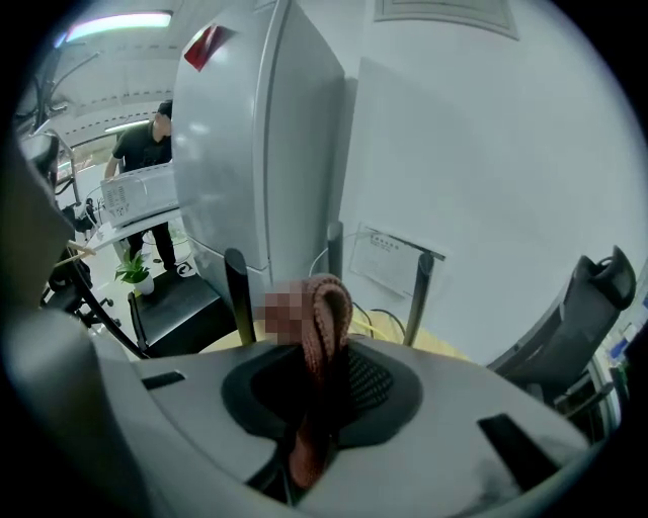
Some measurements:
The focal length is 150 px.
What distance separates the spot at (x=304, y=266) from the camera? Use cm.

76.6 centimetres.

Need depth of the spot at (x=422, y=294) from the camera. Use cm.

9.7 centimetres.

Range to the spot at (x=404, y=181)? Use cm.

39.8 centimetres.

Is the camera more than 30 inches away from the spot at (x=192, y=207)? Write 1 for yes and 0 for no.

0

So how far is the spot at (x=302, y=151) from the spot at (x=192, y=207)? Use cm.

44.4 centimetres.

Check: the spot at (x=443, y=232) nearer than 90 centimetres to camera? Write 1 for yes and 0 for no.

1

